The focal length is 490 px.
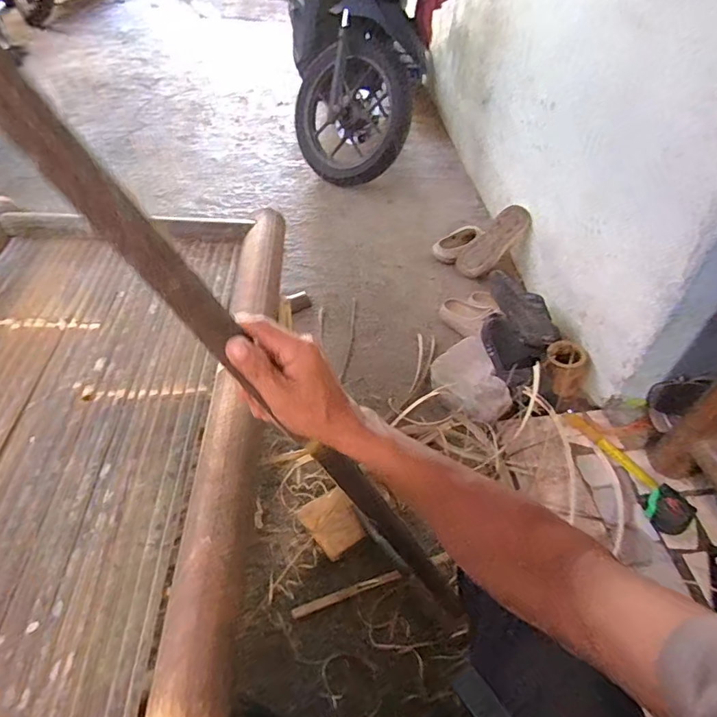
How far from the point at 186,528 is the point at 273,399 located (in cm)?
26.6

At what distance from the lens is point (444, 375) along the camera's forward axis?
110.3cm

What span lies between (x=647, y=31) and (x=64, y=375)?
1.069 metres

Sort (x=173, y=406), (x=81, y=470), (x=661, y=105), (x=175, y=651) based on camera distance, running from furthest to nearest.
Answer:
(x=661, y=105) → (x=173, y=406) → (x=81, y=470) → (x=175, y=651)

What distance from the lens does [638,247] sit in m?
0.909

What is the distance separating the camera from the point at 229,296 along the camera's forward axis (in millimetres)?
872

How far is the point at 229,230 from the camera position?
0.973 metres

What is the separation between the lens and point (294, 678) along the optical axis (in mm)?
775

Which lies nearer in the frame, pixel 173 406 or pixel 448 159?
pixel 173 406

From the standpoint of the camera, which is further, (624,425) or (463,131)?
(463,131)

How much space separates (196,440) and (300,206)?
3.867ft

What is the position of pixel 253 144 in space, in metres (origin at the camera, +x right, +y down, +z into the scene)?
(-0.412, -0.844, 1.936)

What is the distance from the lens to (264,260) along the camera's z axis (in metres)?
0.894

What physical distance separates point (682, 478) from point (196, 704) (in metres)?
0.922

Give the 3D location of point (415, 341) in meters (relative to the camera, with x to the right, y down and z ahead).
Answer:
(0.146, -0.045, 1.246)

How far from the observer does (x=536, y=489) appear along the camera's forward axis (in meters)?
0.966

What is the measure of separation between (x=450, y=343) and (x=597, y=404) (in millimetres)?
374

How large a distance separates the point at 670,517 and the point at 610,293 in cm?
44.9

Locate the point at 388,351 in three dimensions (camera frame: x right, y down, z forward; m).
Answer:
(0.075, -0.017, 1.229)

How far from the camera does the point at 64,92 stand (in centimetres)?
211.0

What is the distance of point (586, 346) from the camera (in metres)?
1.130

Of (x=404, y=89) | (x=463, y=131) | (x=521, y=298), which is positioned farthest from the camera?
(x=463, y=131)

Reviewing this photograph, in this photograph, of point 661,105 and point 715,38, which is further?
point 661,105
